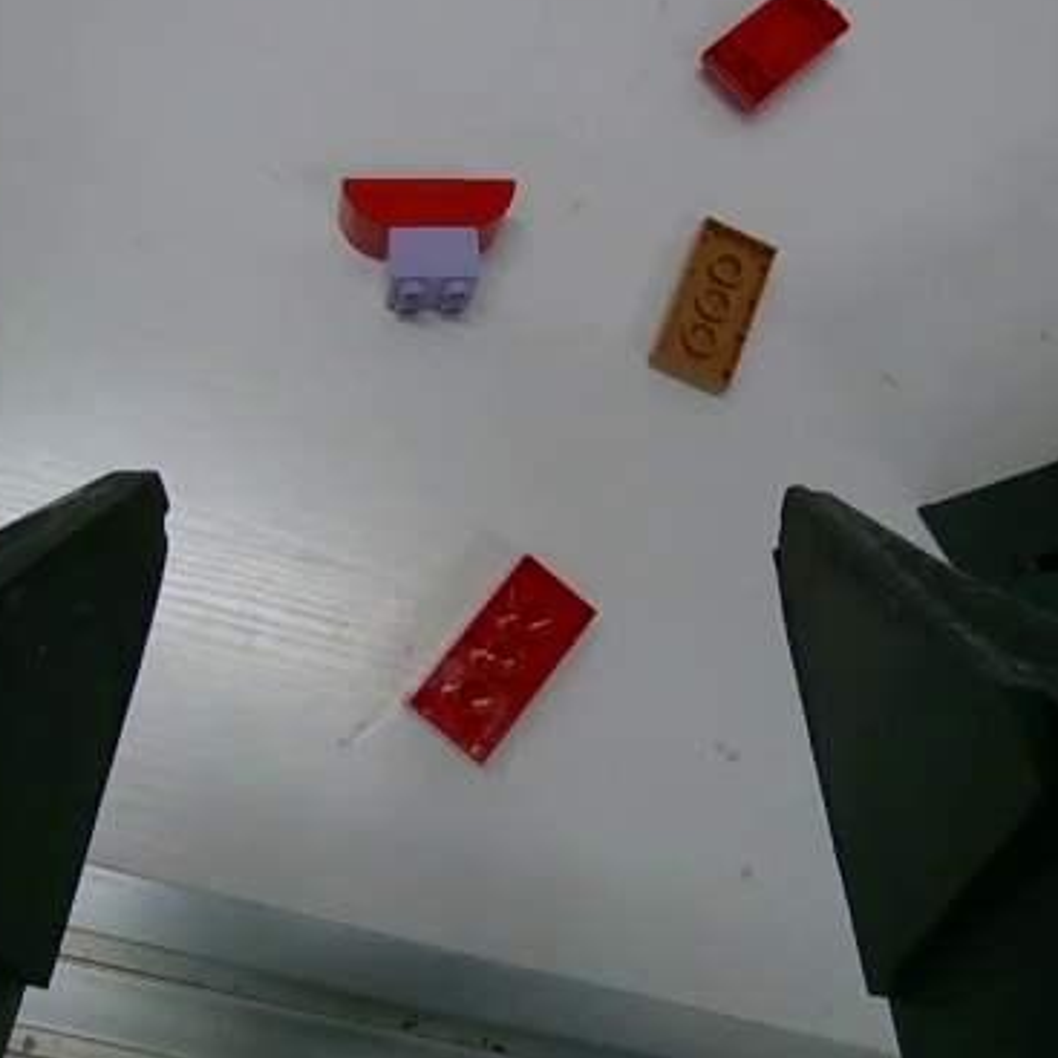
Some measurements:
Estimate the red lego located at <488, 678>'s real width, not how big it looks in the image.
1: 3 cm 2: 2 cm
1: 3 cm
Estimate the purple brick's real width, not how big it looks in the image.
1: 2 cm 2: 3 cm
2: 3 cm
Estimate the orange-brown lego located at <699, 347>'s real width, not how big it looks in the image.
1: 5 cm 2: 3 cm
2: 3 cm
